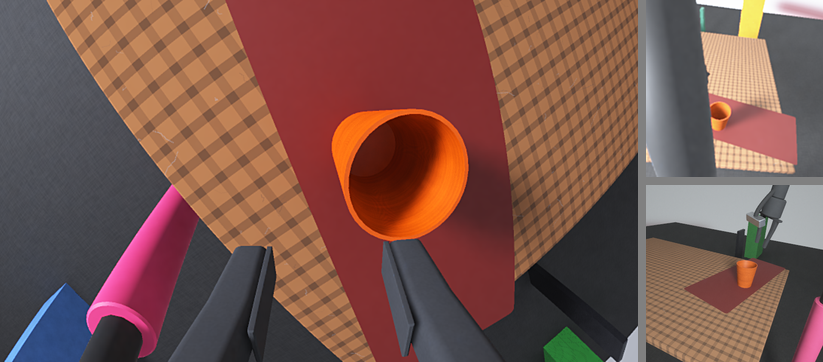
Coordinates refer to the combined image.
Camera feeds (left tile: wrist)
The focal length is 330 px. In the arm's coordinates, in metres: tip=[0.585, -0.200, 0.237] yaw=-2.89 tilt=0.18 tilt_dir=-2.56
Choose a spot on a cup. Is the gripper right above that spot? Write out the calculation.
Cup: pixel (399, 170)
Where the gripper would land: (281, 131)
Offset right in the picture: about 0.101 m
Offset up in the picture: about -0.038 m
Picture right, in the arm's axes = (cos(yaw), sin(yaw)) = (cos(-2.89), sin(-2.89)) = (-0.969, -0.249)
Picture up, in the arm's axes = (-sin(yaw), cos(yaw)) = (0.249, -0.969)
Move = offset right * picture right + offset up * picture up = 0.101 * (-0.969, -0.249) + (-0.038) * (0.249, -0.969) = (-0.107, 0.012) m
Goal = tip + move = (0.585, -0.200) + (-0.107, 0.012) = (0.478, -0.188) m
Distance to move = sqrt((-0.107)^2 + 0.012^2) = 0.108 m
Lined up (within 0.02 m)? 0.108 >= 0.02, so no
